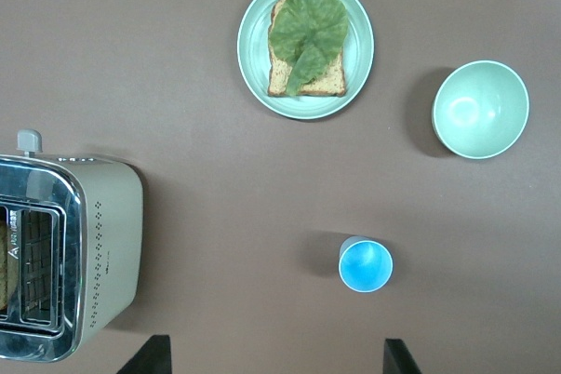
Prompt: You're trying to reach the smooth tapered plastic cup at <365, 260>. Move left or right?
Response: right

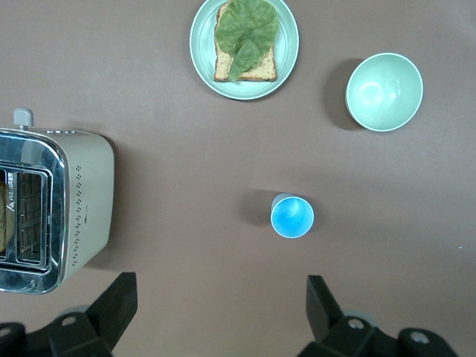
Prompt: You're trying to reach the smooth tapered plastic cup at <291, 212>. Move left or right?
Response: right

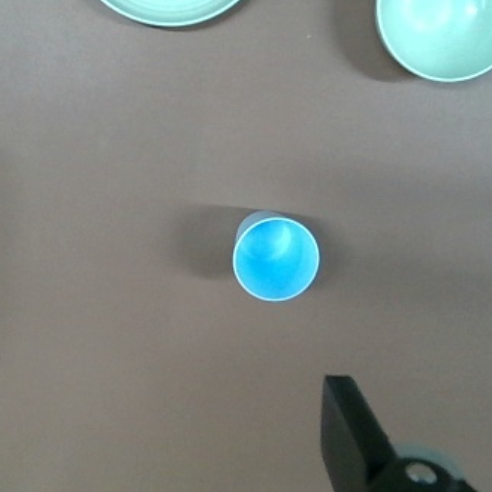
Prompt: You're trying to reach the smooth tapered plastic cup at <275, 248>. Move left or right?
Response: right

